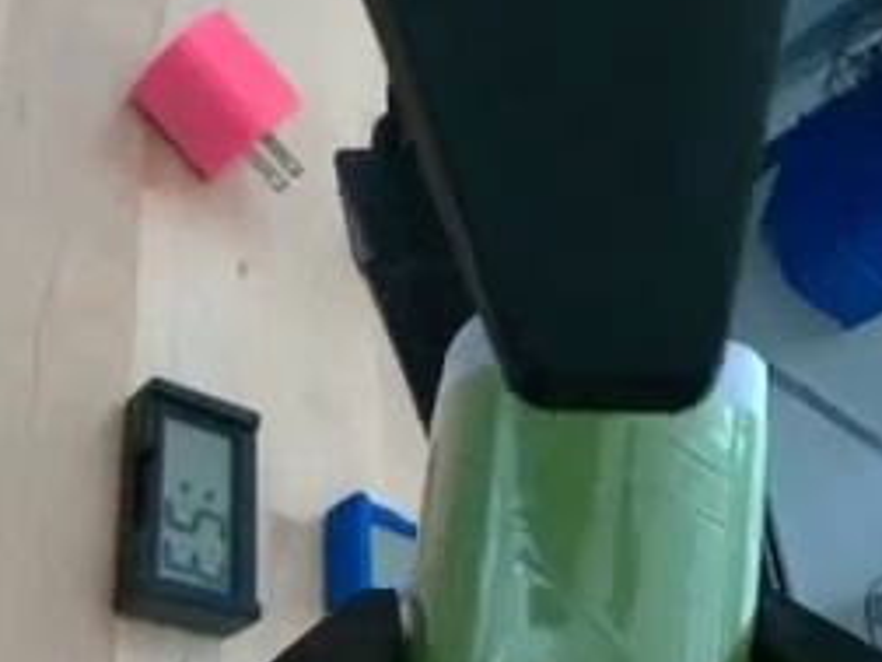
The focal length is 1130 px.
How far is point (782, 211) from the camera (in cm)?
318.9
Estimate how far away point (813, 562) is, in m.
2.570
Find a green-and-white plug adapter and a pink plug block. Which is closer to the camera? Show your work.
Green-and-white plug adapter: pixel (593, 548), depth ≈ 8.3 cm
Pink plug block: pixel (215, 92), depth ≈ 34.2 cm
Compare the depths: 8.3 < 34.2
Closer to the camera: green-and-white plug adapter
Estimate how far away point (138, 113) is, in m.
0.351
